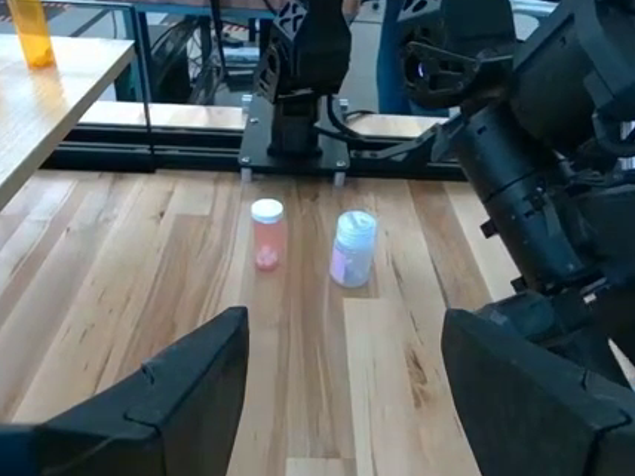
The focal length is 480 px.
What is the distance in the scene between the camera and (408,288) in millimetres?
424

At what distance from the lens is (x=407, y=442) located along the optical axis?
0.308m

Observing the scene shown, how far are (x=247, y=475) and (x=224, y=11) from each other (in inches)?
54.09

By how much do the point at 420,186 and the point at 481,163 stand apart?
0.938ft

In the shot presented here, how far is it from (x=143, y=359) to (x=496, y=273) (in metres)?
0.314

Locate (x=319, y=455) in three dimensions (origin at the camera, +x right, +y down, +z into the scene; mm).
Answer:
(1, 136, 296)

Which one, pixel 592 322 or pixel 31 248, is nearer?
pixel 592 322

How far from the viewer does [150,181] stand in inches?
21.17

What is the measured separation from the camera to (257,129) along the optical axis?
59.8 cm

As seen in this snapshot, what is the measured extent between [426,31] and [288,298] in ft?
0.744

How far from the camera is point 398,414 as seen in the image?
1.060 feet

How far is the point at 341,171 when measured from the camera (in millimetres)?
542

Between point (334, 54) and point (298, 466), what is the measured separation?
378 millimetres

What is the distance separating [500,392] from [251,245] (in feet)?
1.275

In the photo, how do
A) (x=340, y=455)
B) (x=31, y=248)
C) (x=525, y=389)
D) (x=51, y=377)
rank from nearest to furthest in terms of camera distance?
1. (x=525, y=389)
2. (x=340, y=455)
3. (x=51, y=377)
4. (x=31, y=248)

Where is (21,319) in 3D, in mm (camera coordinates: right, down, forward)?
(-230, 63, 366)

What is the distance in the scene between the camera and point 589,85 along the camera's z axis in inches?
9.14

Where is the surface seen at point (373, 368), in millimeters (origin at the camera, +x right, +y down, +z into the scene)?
(41, 96, 352)

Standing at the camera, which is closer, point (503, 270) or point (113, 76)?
point (113, 76)

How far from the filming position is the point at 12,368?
33.1cm

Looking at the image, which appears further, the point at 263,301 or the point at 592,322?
the point at 263,301

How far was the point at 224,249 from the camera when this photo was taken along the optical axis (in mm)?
450

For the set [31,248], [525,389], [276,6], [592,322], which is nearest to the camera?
[525,389]
